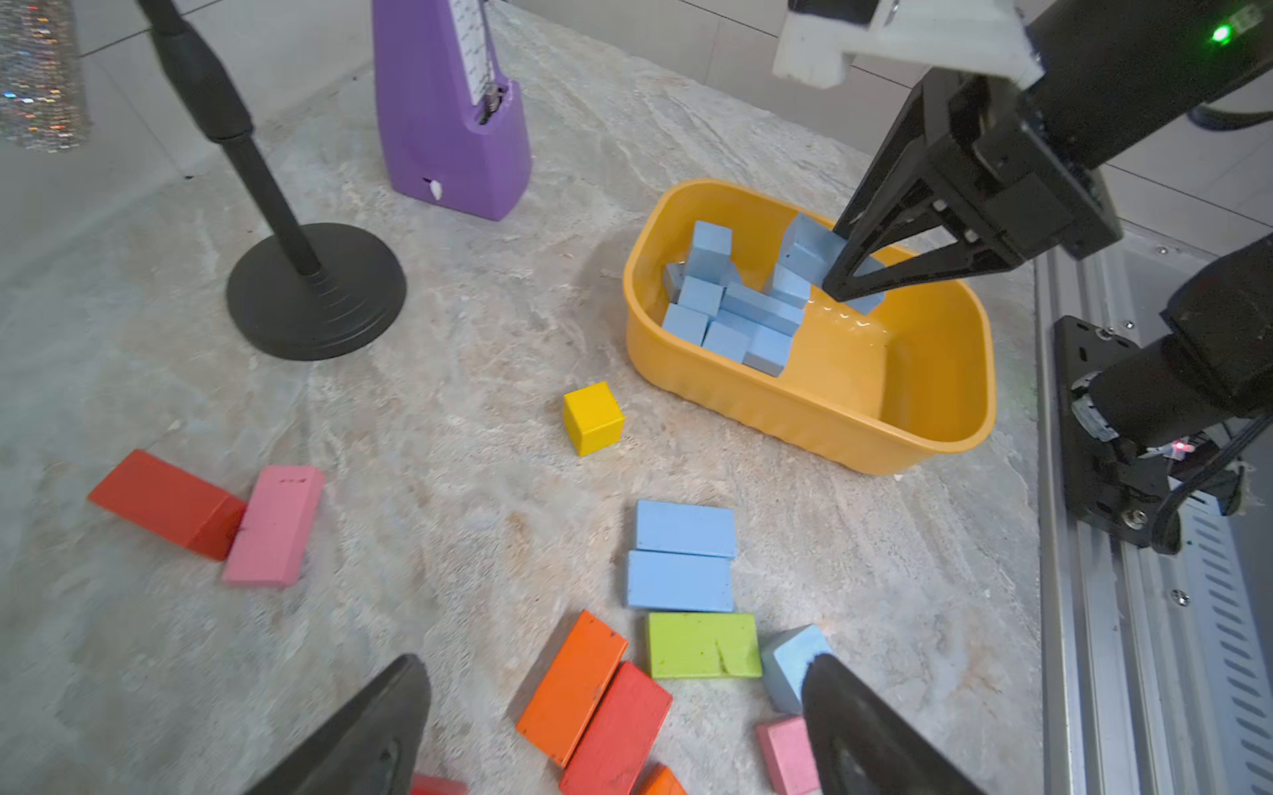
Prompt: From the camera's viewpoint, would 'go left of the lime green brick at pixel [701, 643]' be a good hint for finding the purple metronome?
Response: Yes.

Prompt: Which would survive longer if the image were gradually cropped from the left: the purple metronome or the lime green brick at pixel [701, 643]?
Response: The lime green brick.

